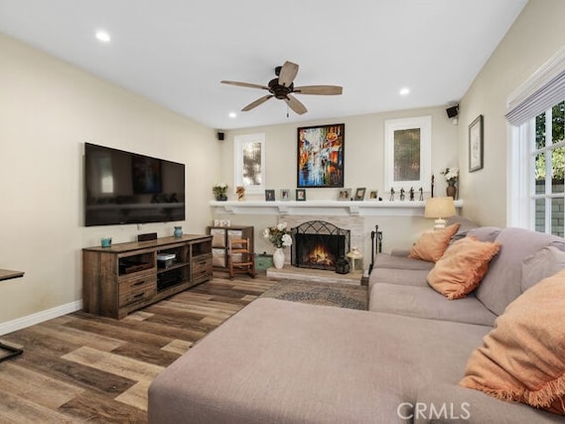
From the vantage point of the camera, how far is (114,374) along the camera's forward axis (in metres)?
1.85

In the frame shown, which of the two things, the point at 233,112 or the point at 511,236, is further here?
the point at 233,112

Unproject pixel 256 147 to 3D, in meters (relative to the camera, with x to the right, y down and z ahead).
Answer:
(-0.47, -1.18, 5.13)

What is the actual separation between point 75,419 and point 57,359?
0.78 meters

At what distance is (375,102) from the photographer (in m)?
3.94

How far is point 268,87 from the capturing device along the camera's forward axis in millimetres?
2896

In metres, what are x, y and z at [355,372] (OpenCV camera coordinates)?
(0.26, 0.57, 0.99)

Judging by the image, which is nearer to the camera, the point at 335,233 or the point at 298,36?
the point at 298,36

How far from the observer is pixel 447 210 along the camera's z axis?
11.1 feet

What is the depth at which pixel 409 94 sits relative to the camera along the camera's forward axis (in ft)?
11.9

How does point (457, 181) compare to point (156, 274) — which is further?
point (457, 181)

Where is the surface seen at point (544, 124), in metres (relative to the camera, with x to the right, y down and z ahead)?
(1.93, -0.64, 2.05)

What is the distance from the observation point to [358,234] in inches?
174

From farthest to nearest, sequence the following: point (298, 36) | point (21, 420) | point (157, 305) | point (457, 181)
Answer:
1. point (457, 181)
2. point (157, 305)
3. point (298, 36)
4. point (21, 420)

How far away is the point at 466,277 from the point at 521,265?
415 millimetres

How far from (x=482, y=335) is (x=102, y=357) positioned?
7.87ft

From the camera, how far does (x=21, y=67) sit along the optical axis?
2534 millimetres

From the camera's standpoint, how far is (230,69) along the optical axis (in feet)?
9.78

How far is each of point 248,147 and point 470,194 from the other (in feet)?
11.6

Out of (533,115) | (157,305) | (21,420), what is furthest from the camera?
(157,305)

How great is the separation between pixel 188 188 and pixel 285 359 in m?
3.95

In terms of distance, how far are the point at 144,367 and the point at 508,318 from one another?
210cm

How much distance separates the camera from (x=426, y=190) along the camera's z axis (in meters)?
4.17
